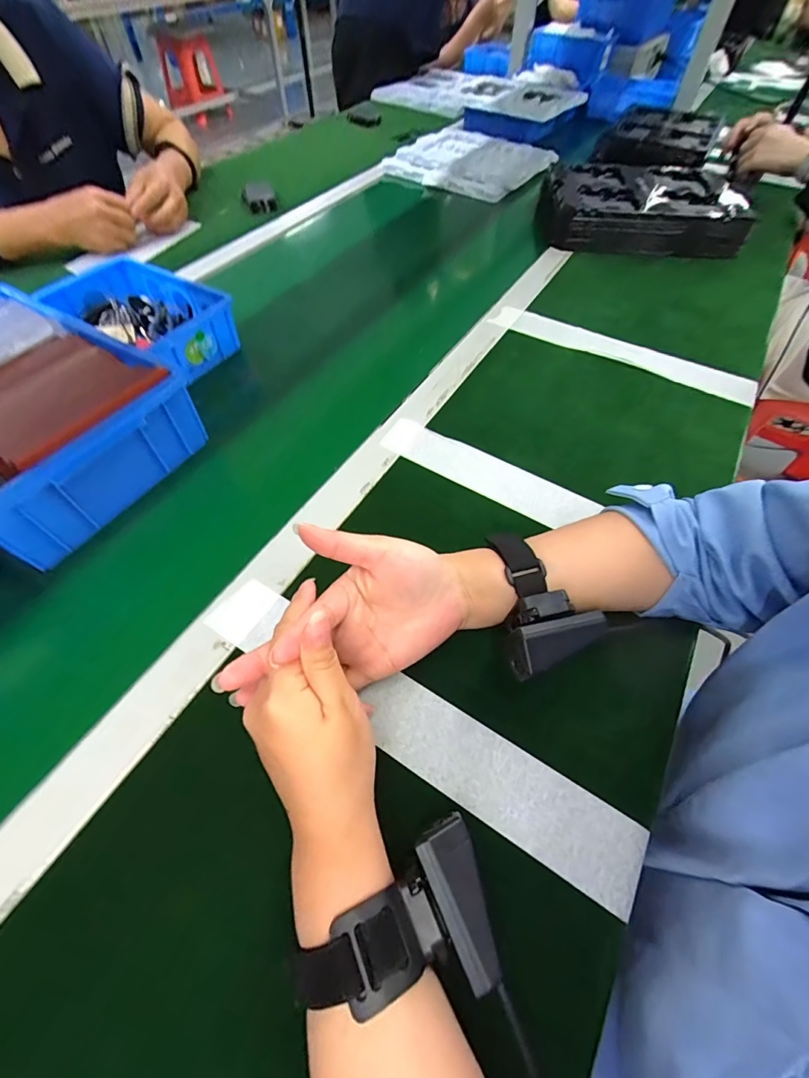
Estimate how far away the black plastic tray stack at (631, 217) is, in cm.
72.3
